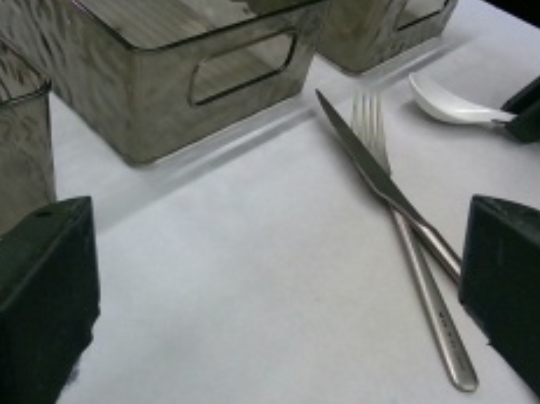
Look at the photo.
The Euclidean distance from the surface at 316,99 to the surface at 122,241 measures 18.6 cm.
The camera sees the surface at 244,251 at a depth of 26.2 cm.
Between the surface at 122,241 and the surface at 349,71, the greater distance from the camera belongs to the surface at 349,71.
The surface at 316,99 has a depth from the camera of 36.9 cm.
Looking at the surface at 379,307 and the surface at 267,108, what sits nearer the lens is the surface at 379,307.
